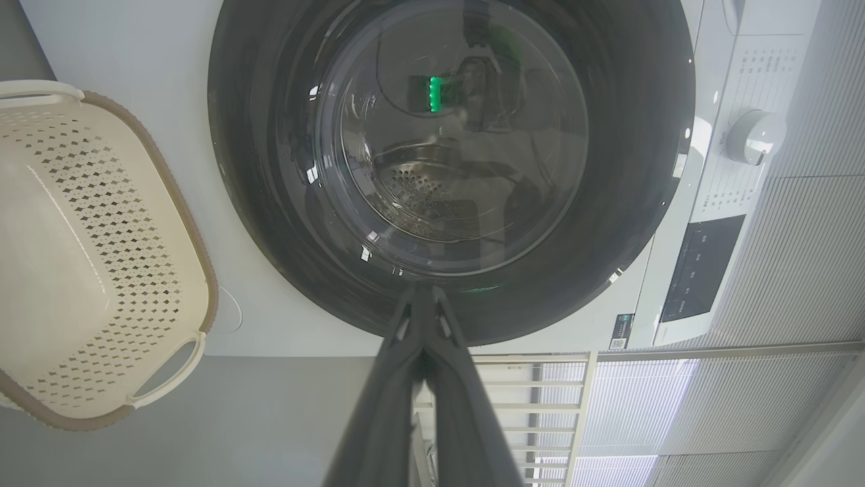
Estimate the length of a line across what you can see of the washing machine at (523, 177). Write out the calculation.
Real size ≈ 63.5 cm
Edges: (221, 177), (763, 177)
Size in the image = 763 - 221 = 542 px
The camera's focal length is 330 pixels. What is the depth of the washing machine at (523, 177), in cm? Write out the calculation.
Depth = focal length × real size / size in the image = 330 × 63.5 / 542 = 38.7 cm
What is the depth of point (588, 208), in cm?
37.2
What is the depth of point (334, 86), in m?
0.354
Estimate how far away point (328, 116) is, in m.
0.366
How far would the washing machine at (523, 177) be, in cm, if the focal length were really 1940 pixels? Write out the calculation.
Depth = focal length × real size / size in the image = 1940 × 63.5 / 542 = 227.3 cm
